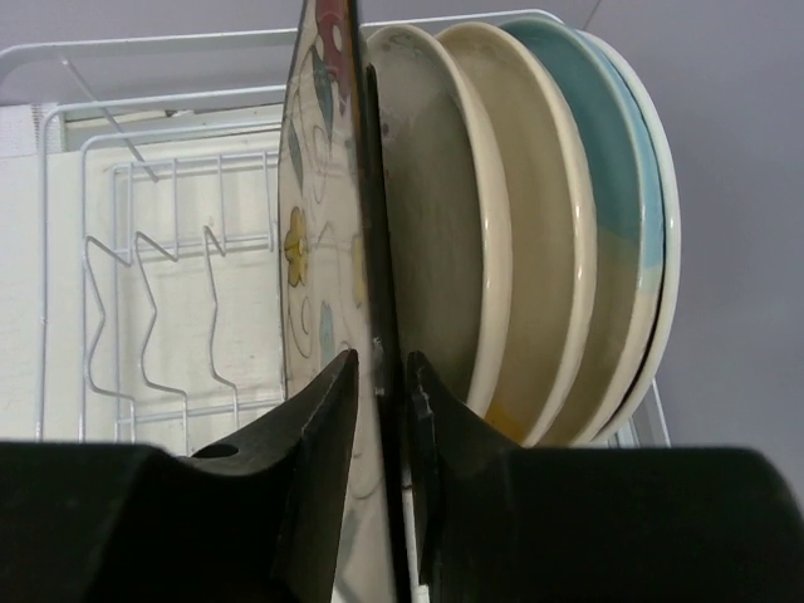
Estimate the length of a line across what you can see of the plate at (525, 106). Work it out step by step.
Real span: about 13.8 cm
Edge pixels: (504, 33), (553, 417)
Span in pixels = sqrt((553 - 504)^2 + (417 - 33)^2) = 387 px
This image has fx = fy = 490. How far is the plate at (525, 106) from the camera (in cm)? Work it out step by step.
Distance = focal length * real span / span in pixels = 490 * 13.8 / 387 = 17.5 cm
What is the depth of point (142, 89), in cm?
36.7
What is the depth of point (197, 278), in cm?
34.6
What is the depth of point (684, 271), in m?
0.301
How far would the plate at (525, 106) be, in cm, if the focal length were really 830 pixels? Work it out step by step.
Distance = focal length * real span / span in pixels = 830 * 13.8 / 387 = 29.6 cm
